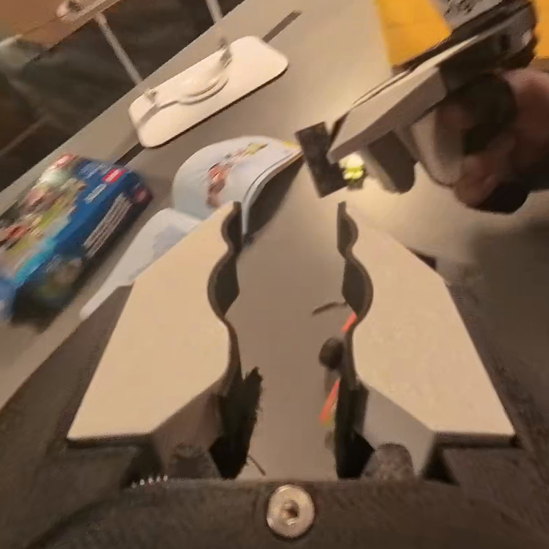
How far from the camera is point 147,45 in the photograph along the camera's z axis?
8.675 ft

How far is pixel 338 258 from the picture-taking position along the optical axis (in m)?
0.317

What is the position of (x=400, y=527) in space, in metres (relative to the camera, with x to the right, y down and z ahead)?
(0.016, 0.031, 0.051)

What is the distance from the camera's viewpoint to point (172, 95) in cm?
57.0

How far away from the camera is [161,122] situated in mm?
540

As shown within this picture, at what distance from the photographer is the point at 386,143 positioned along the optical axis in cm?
21.4

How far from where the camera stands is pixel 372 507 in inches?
2.07

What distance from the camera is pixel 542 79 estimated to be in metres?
0.214

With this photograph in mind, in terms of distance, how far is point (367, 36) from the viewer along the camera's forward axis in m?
0.487

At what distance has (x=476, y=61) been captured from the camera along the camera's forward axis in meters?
0.171

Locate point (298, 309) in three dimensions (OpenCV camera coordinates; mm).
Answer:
(20, 25, 305)
